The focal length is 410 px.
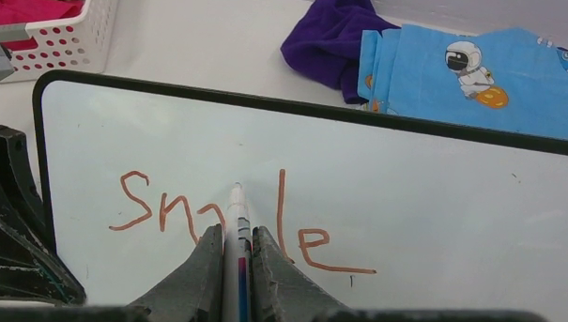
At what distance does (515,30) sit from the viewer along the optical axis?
463mm

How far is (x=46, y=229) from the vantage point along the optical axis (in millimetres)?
244

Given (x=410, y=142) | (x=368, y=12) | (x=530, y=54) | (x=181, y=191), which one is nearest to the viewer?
(x=410, y=142)

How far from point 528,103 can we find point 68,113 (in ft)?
1.34

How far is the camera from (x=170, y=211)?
8.58 inches

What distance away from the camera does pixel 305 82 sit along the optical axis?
48.6cm

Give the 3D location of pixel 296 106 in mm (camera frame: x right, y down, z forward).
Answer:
(5, -24, 188)

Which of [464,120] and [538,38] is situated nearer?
[464,120]

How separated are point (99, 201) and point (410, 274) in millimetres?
174

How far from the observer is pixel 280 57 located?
1.684 ft

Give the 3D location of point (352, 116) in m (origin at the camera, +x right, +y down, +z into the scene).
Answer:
(0.029, -0.019, 0.184)

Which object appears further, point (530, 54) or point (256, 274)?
point (530, 54)

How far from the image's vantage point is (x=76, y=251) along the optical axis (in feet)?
0.80

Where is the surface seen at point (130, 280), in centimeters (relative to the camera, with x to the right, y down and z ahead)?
(-9.5, 7.4, 23.9)

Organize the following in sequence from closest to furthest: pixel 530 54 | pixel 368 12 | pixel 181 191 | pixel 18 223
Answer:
pixel 181 191 → pixel 18 223 → pixel 530 54 → pixel 368 12

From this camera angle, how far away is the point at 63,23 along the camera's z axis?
1.385 ft

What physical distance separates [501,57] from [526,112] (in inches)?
2.57

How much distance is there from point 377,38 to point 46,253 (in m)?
0.36

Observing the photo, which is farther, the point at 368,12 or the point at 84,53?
the point at 368,12

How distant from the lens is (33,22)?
42.0 centimetres

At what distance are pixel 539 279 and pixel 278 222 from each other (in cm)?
11.8

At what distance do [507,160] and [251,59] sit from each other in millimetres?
381

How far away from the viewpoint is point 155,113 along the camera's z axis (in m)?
0.20
